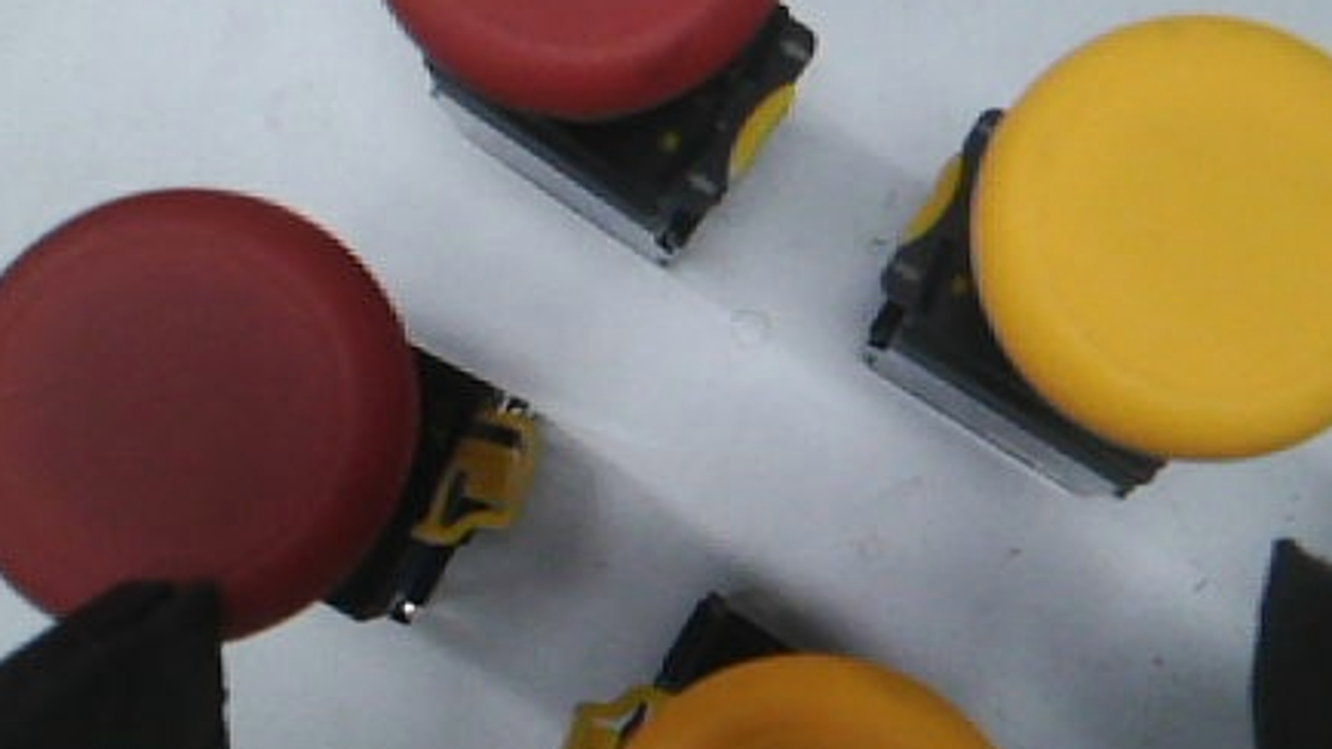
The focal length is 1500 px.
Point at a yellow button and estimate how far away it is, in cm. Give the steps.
Pixel: (1198, 219)
Opposite edges: (1200, 16), (1200, 455)
Size in pixels = 455 - 16 = 439 px
Real size ≈ 3.8 cm
Depth = focal length * real size / size in pixels = 1500 * 3.8 / 439 = 13.0 cm
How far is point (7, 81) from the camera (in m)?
0.20
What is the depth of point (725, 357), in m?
0.20
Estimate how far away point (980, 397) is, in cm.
17.3
